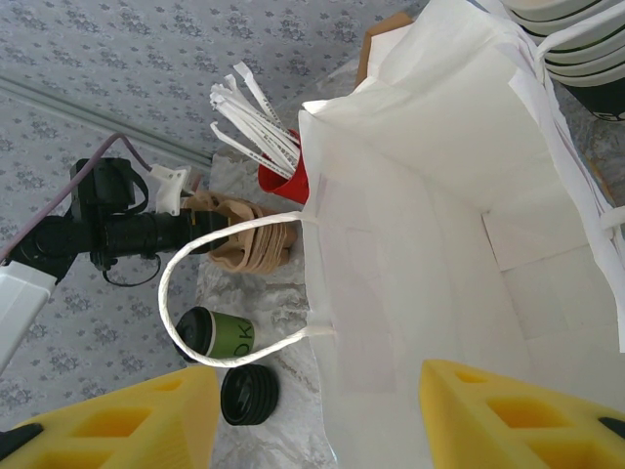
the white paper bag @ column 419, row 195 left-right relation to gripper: right
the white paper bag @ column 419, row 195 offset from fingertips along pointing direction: 22.6 centimeters
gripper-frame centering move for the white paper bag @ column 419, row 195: right by 8.6 centimeters and down by 3.2 centimeters
